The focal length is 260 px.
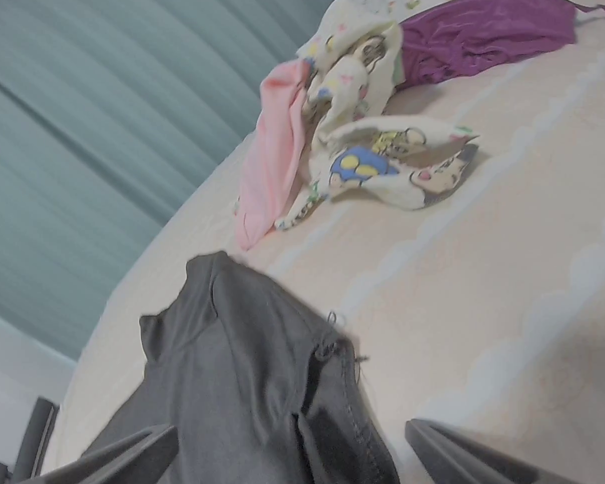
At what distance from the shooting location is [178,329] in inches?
9.86

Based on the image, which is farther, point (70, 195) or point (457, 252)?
point (70, 195)

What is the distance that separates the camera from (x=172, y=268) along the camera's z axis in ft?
1.574

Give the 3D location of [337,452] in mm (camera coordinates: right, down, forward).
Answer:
(16, 83, 82)

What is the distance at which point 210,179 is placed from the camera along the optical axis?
1007 mm

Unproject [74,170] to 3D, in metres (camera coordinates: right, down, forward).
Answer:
(-1.328, -0.497, 1.218)

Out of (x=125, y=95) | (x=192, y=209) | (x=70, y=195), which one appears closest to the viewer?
(x=192, y=209)

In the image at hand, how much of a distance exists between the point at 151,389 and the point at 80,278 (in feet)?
6.500

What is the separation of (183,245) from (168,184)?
1.089 meters

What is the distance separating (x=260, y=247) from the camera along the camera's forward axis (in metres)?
0.256

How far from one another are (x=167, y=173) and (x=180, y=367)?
1.458 meters

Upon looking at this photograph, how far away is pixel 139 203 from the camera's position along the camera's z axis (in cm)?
141.7

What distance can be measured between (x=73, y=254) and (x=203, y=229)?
5.555 feet

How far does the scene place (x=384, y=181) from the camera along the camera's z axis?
6.21 inches

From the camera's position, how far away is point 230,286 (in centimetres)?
19.5

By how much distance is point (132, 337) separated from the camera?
0.391 metres

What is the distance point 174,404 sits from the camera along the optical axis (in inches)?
6.59

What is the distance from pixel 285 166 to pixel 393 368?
17.8 centimetres

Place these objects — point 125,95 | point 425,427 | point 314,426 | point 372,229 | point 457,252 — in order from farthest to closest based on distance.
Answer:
point 125,95 → point 372,229 → point 457,252 → point 314,426 → point 425,427

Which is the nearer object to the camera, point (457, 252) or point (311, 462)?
point (311, 462)

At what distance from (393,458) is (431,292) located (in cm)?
7.4

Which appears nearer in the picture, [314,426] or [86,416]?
[314,426]

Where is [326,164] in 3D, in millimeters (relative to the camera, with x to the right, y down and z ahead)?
(19, -60, 200)
